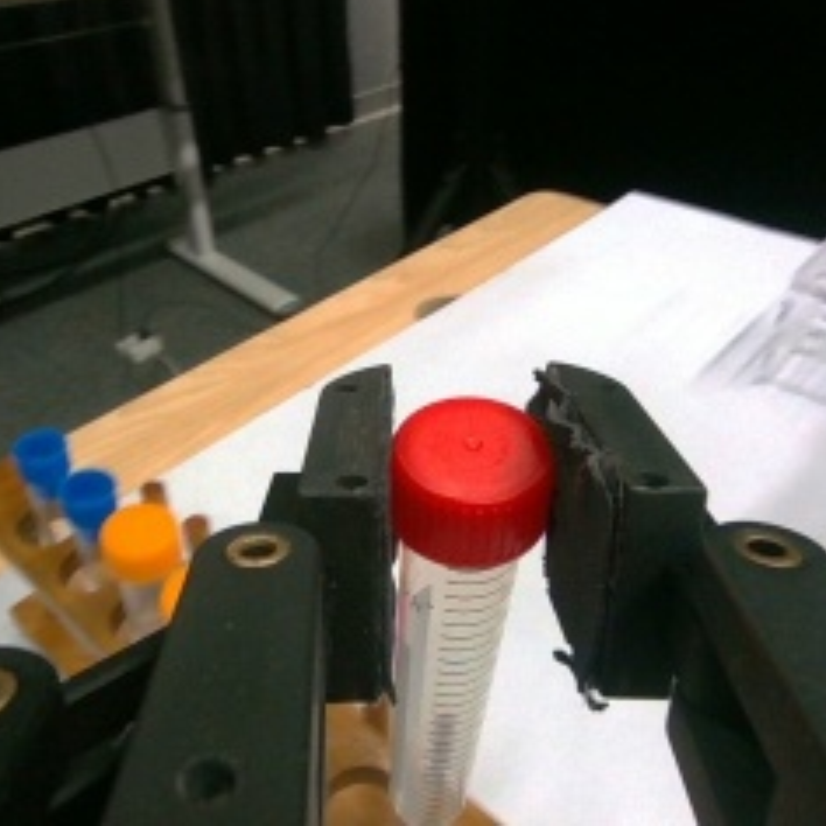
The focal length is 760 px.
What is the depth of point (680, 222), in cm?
64.9
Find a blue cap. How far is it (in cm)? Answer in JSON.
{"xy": [43, 456], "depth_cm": 24.1}
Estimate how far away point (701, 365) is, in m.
0.477
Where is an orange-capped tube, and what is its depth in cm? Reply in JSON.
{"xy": [141, 530], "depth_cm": 20.5}
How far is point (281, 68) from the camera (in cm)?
237.5
